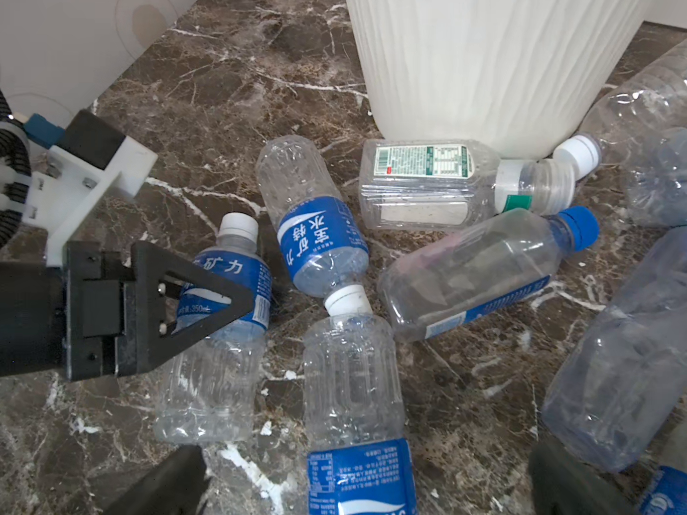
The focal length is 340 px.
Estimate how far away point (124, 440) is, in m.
0.268
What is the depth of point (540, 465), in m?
0.088
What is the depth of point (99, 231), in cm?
35.7
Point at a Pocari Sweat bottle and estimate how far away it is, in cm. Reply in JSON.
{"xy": [319, 237], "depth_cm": 24.1}
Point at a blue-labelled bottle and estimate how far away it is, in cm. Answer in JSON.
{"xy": [363, 508], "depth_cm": 17.3}
